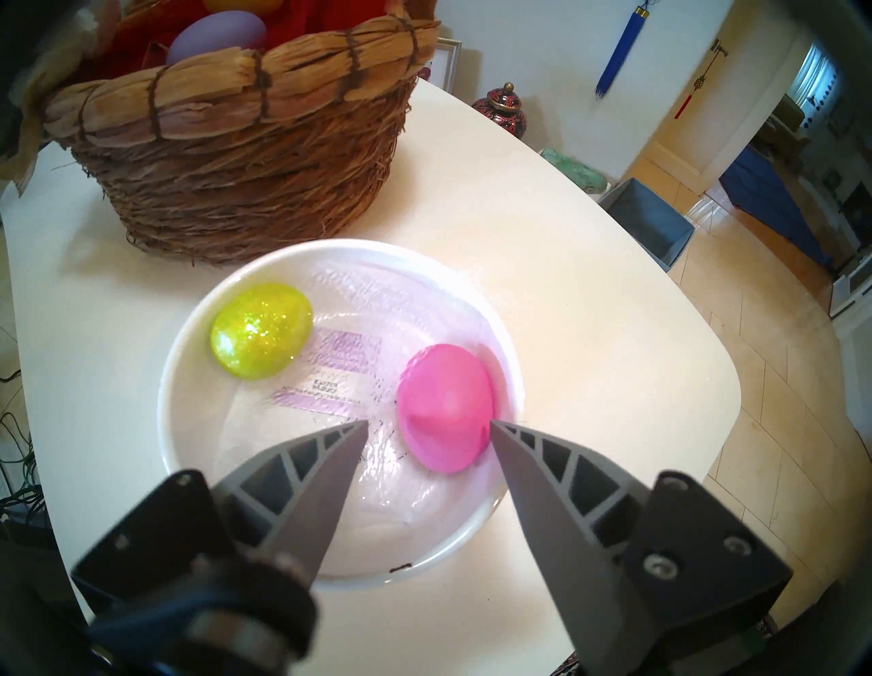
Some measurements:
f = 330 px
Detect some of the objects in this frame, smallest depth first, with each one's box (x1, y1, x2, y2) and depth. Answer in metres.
1. pink egg: [397, 344, 495, 473]; 0.125 m
2. yellow glitter egg: [210, 283, 313, 380]; 0.125 m
3. brown wicker basket: [44, 2, 439, 264]; 0.126 m
4. white plastic bowl: [158, 239, 524, 586]; 0.133 m
5. blue tassel: [595, 6, 648, 99]; 0.878 m
6. dark red ornate jar: [472, 82, 527, 139]; 1.047 m

